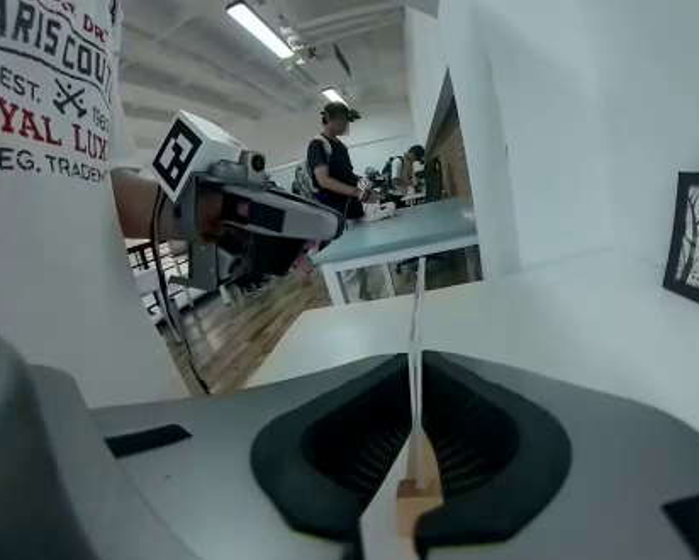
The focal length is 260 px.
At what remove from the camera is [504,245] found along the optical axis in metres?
0.452

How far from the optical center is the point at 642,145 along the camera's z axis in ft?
0.571

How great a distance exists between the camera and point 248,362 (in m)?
1.995

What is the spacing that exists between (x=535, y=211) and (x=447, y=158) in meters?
2.141

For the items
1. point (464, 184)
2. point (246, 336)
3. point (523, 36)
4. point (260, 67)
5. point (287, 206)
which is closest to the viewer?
point (287, 206)

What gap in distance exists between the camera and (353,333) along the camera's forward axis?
37.9cm

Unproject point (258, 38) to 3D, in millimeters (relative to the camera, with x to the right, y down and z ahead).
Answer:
(-1134, -2402, 2013)

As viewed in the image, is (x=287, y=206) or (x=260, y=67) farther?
(x=260, y=67)

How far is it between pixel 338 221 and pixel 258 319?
8.796 ft

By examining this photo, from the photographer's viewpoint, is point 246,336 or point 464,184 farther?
point 246,336

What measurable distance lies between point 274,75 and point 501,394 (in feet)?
16.427

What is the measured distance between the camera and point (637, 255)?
0.247 meters

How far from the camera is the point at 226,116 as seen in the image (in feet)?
14.957

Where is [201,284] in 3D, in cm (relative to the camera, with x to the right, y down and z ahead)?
(-14.6, 0.8, 25.2)

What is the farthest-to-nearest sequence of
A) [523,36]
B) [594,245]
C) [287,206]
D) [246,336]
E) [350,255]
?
1. [246,336]
2. [350,255]
3. [594,245]
4. [523,36]
5. [287,206]

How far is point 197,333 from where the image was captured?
9.225ft

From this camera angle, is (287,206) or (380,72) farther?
(380,72)

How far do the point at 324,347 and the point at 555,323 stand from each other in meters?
0.300

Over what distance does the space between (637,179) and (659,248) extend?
113 millimetres

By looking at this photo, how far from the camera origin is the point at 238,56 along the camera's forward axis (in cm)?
278.7

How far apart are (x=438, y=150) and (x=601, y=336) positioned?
2.770 metres

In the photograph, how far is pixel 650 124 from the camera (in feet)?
0.479

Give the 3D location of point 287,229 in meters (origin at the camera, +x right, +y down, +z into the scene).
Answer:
(-0.052, -0.040, 0.217)
